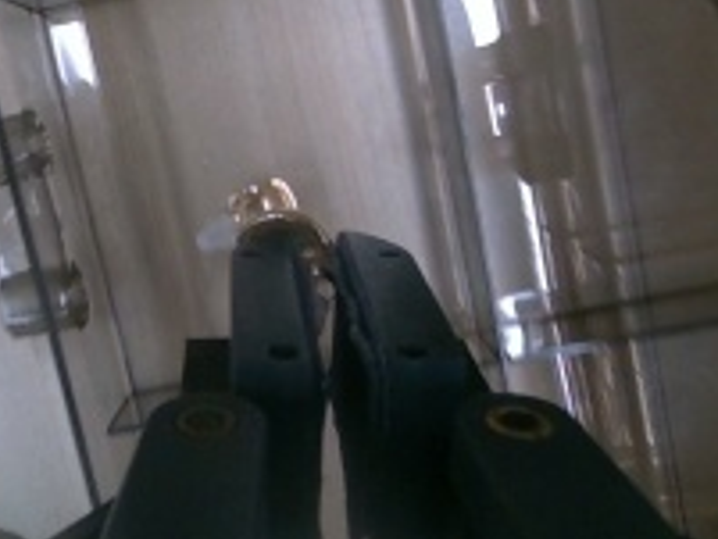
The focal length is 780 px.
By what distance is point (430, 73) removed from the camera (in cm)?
13.5

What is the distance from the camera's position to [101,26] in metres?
0.129

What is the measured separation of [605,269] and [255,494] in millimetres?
98

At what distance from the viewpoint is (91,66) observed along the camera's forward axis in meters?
0.130

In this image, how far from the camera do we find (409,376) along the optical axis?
0.248ft

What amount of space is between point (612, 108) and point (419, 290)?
69 mm

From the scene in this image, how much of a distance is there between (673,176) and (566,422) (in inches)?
3.22

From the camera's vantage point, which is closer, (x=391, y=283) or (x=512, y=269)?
(x=391, y=283)

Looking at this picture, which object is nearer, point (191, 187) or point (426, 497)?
point (426, 497)

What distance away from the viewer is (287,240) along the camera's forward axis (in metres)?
0.096

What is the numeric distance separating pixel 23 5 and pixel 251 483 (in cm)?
10.4

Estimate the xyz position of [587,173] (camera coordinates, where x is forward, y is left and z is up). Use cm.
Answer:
(14.0, -3.9, 1.7)

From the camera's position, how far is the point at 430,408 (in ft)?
0.250

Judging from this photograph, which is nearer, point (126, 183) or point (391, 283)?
point (391, 283)

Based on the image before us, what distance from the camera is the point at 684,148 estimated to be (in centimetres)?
14.1

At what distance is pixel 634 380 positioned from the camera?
14.8 centimetres

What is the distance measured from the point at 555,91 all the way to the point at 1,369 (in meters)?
0.111

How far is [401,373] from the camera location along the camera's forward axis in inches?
2.97

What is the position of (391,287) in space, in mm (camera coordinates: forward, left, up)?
(88, -3, -2)

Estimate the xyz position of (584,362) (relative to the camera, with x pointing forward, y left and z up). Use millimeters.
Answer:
(146, -39, -16)
